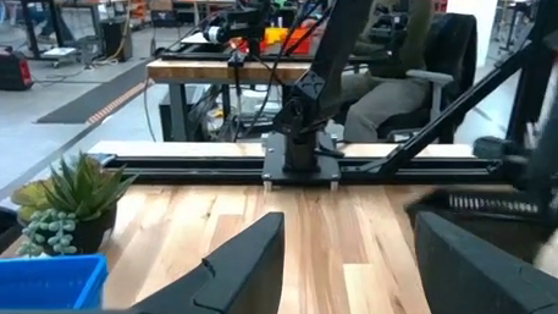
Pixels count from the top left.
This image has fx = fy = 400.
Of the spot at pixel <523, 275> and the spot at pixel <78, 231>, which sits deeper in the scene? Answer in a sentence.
Between the spot at pixel <78, 231> and the spot at pixel <523, 275>, the one that lies farther from the camera is the spot at pixel <78, 231>.

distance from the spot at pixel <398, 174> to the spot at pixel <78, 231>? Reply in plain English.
Straight-line distance, the spot at pixel <398, 174> to the spot at pixel <78, 231>: 47.0 cm.

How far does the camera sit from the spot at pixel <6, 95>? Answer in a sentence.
Looking through the camera, the spot at pixel <6, 95> is about 424.5 cm away.

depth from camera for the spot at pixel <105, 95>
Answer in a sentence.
The image puts the spot at pixel <105, 95> at a depth of 418.0 cm.

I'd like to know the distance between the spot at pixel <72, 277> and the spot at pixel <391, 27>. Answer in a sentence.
Taking depth into account, the spot at pixel <72, 277> and the spot at pixel <391, 27> are 144.7 cm apart.

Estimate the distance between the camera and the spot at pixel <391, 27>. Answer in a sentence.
From the lens, the spot at pixel <391, 27> is about 152.4 cm away.

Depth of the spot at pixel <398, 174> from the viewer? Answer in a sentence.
The image puts the spot at pixel <398, 174> at a depth of 65.5 cm.

